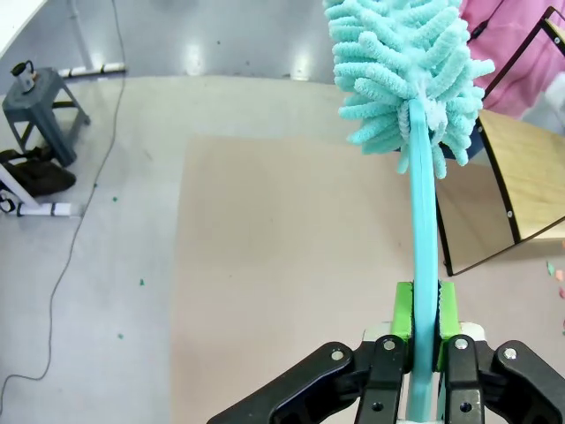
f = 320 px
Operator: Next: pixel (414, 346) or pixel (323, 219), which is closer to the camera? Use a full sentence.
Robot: Of pixel (414, 346) and pixel (323, 219), the one in front from the camera's view is pixel (414, 346).
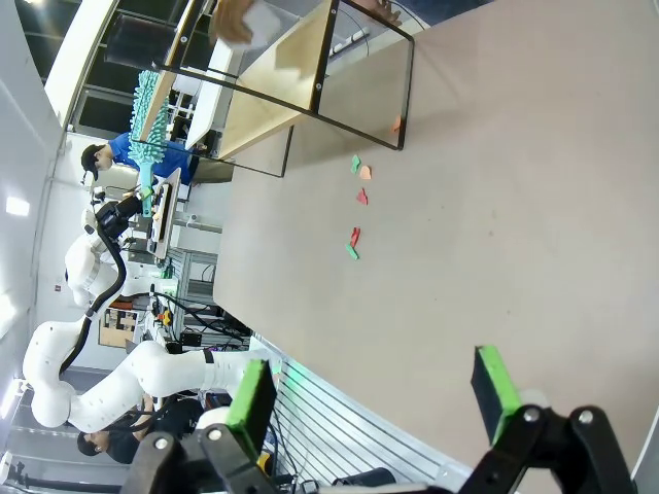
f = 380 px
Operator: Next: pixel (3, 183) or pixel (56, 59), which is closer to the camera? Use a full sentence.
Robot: Of pixel (3, 183) and pixel (56, 59), the one in front from the camera's view is pixel (3, 183).
